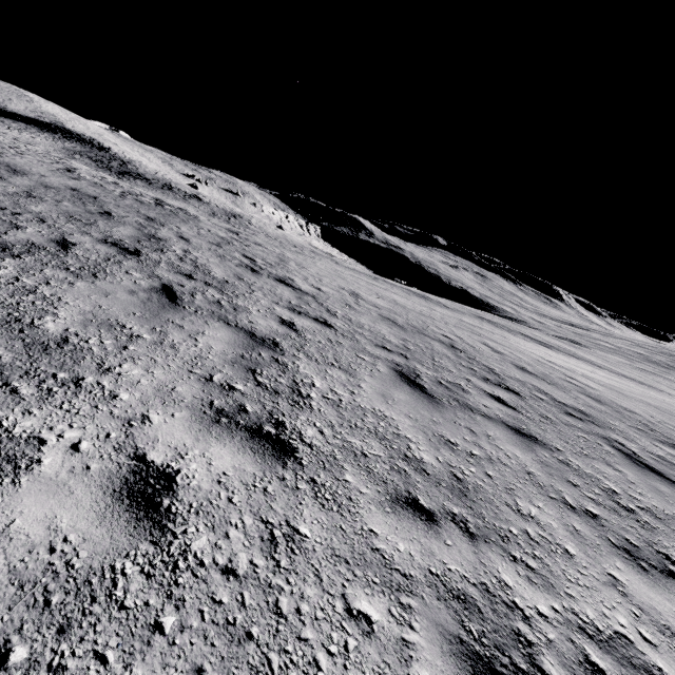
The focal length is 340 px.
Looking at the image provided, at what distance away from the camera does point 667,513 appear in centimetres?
429

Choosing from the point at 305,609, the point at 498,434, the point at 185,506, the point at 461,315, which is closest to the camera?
the point at 305,609

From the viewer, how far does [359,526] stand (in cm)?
242

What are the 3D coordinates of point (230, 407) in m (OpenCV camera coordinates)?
(-1.02, 0.67, 3.22)

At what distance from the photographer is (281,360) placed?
4566 millimetres

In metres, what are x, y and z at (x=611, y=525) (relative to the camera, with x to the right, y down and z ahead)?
(2.90, 2.00, 3.58)

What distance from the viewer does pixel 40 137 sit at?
63969mm

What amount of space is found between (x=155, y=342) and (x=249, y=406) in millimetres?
1462

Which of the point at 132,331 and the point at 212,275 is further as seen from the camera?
the point at 212,275

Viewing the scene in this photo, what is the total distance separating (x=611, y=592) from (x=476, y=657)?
1665 millimetres

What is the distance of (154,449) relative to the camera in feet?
7.99

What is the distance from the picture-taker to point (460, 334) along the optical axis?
11.5 metres

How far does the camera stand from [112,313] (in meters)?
4.14

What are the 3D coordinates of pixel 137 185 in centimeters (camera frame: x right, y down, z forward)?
(-3274, -2496, 5528)

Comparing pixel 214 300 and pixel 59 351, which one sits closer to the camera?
pixel 59 351

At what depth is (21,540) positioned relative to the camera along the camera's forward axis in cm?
162

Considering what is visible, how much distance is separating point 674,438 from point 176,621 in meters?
11.0

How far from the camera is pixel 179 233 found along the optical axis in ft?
33.7

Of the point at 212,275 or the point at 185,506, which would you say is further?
the point at 212,275

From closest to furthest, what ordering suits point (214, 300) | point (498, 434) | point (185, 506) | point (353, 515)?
point (185, 506), point (353, 515), point (498, 434), point (214, 300)

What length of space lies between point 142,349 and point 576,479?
17.9 feet

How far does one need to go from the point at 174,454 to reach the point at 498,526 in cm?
276

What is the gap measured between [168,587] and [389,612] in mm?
1200
